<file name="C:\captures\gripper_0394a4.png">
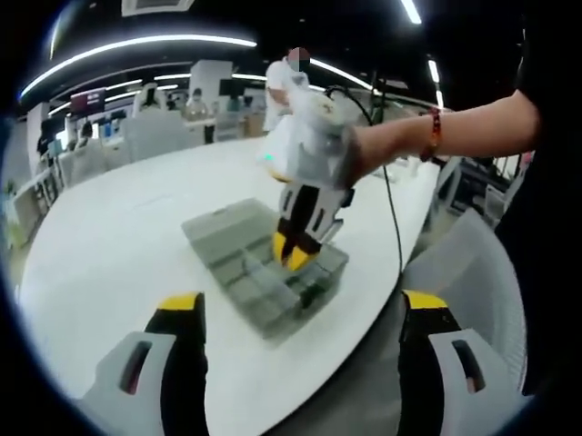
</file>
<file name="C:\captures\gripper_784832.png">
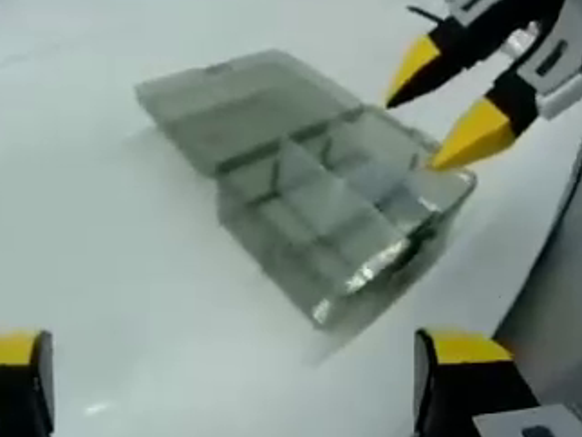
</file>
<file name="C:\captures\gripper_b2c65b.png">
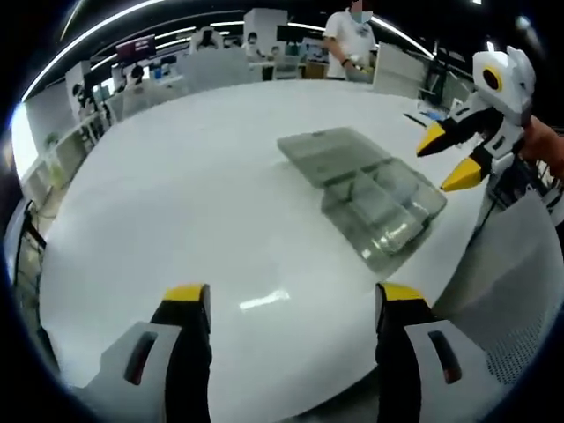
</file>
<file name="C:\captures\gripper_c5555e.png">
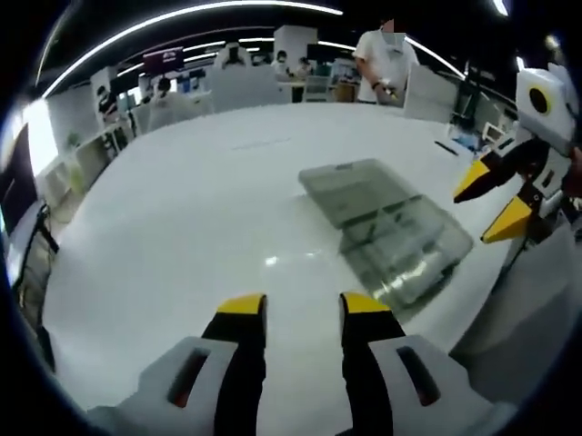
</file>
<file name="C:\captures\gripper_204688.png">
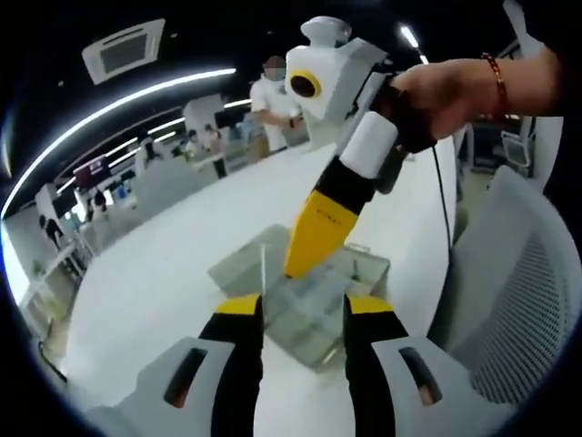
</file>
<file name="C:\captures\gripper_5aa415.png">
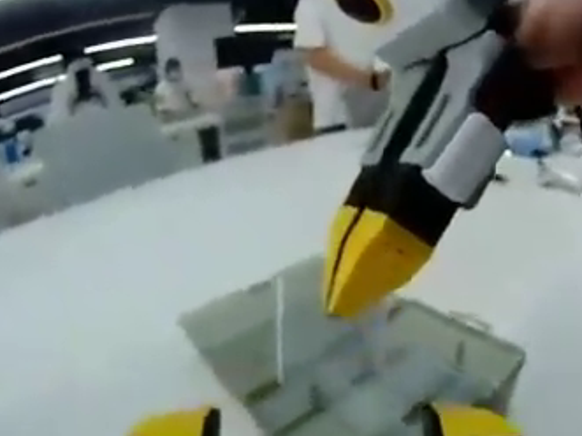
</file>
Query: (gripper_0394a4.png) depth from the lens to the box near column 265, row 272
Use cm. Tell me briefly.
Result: Somewhere near 23.4 cm.
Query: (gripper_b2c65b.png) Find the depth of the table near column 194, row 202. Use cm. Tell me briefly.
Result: 25.2 cm, roughly.
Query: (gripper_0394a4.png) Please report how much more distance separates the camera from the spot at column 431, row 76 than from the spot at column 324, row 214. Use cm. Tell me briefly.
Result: That's about 261.8 cm.
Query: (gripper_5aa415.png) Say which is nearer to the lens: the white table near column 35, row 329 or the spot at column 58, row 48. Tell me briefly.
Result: the white table near column 35, row 329
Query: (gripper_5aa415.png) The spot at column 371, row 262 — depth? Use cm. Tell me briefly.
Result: I'd estimate 13.8 cm.
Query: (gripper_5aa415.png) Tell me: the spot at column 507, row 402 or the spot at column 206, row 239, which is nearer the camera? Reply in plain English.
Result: The spot at column 507, row 402, by the look of it.
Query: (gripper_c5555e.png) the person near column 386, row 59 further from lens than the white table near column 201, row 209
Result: yes
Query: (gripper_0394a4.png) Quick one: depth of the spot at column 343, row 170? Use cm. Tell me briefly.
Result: 17.1 cm or so.
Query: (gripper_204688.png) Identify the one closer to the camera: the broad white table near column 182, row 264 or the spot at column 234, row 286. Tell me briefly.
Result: It's the spot at column 234, row 286.
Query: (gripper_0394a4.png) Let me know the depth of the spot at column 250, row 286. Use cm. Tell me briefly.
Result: I'd estimate 26.4 cm.
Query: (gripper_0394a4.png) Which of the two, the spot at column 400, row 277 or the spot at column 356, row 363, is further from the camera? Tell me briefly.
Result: The spot at column 400, row 277 is further.
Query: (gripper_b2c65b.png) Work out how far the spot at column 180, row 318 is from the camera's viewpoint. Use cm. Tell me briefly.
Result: 6.2 cm.
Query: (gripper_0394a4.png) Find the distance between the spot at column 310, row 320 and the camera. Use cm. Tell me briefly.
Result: Approximately 22.6 cm.
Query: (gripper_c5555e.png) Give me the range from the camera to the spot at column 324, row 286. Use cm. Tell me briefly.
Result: It's roughly 20.3 cm from the lens.
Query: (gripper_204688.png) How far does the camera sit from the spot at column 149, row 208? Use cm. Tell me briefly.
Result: Maybe 94.2 cm.
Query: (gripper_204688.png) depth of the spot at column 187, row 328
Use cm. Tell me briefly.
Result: Maybe 24.0 cm.
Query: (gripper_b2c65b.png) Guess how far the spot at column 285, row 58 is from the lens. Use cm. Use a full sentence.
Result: The camera is 236.9 cm from the spot at column 285, row 58.
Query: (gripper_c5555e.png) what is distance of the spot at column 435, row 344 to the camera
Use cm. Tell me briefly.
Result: Maybe 13.4 cm.
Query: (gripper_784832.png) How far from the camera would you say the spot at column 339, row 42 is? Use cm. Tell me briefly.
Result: Approximately 53.4 cm.
